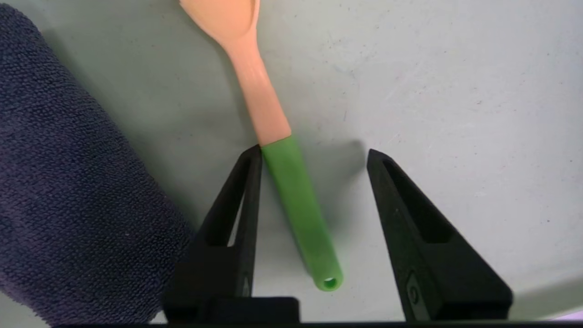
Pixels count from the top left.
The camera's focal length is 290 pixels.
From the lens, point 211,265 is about 0.08 metres away.
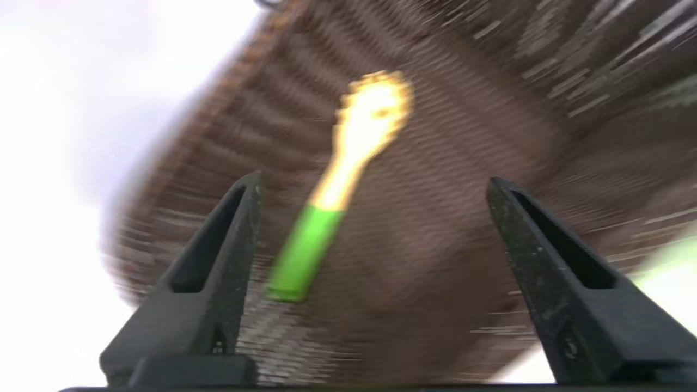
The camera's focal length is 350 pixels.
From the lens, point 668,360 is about 0.07 metres away.
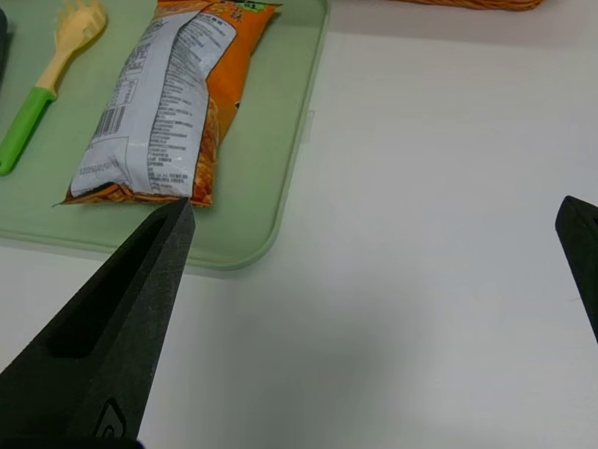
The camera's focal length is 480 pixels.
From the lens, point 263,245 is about 0.32 metres away.
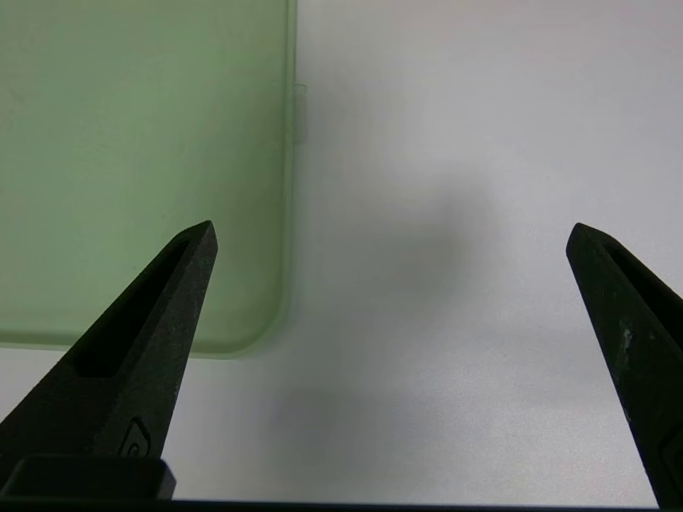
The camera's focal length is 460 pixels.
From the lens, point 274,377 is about 0.23 metres away.
